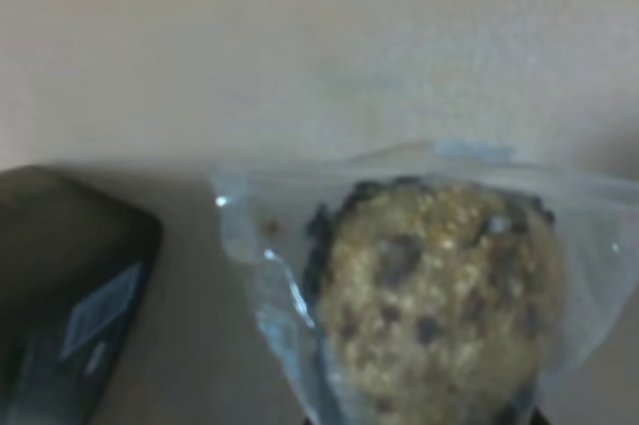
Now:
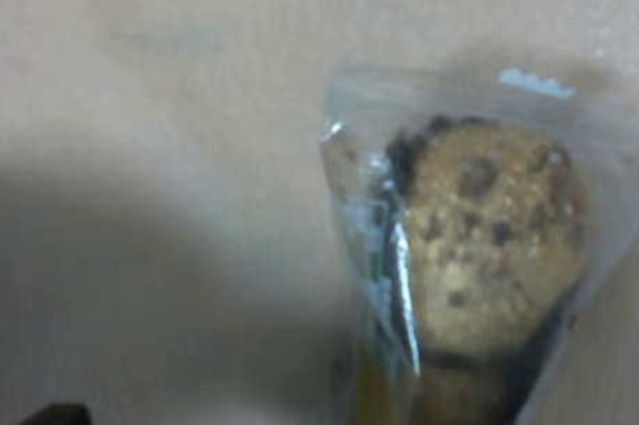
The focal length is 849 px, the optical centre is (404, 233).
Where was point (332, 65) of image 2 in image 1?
[490, 98]
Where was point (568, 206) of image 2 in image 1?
moved
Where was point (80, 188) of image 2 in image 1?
[289, 196]
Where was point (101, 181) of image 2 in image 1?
[305, 191]
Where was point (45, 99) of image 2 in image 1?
[267, 128]
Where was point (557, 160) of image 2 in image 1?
moved
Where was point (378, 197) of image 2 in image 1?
moved
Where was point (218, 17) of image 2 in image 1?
[404, 63]
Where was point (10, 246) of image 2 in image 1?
[231, 243]
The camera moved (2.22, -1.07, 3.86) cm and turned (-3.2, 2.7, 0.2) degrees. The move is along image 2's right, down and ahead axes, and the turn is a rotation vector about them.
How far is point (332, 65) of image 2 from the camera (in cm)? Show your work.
In image 1: (490, 98)
Lens distortion: small
With the camera's turn undone = (490, 98) rotated by (3.2, -2.7, -0.2) degrees = (450, 49)
Disparity in x = 450 - 332 = 118 px
Pixels from centre = 450 - 404 = 46 px
Depth = (focal length * move right - pixels from centre * move ahead) / disparity = (849 * 2.22 - 46 * 3.86) / 118 = (1884.78 - 177.56) / 118 = 1707.22 / 118 = 14.5 cm
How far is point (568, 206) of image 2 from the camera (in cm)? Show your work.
In image 1: it moved, so can't triangulate
Depth ~ 12.3 cm
